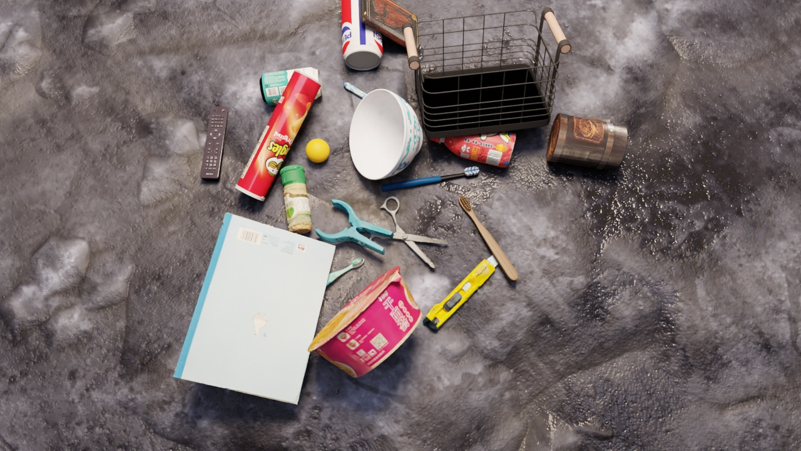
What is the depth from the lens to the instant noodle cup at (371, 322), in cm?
83.5
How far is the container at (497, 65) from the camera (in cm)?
92.2
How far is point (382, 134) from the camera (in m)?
0.906
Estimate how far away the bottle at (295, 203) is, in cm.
94.7
